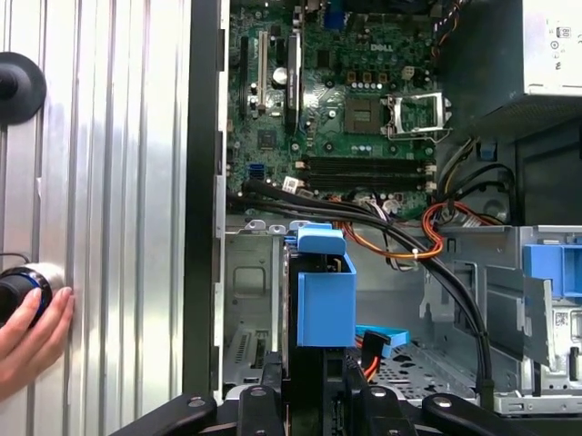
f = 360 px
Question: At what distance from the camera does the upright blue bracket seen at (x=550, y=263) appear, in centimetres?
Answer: Roughly 26.7 centimetres

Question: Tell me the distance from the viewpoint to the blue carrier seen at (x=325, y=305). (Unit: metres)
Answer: Roughly 0.118 metres

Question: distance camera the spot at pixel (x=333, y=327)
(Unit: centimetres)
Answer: Roughly 11.7 centimetres

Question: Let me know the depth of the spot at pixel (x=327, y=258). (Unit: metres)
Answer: Roughly 0.130 metres

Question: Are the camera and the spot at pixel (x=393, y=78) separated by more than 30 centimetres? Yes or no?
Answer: Yes

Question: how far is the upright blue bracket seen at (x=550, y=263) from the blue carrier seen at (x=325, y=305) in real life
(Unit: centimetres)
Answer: Roughly 23.7 centimetres

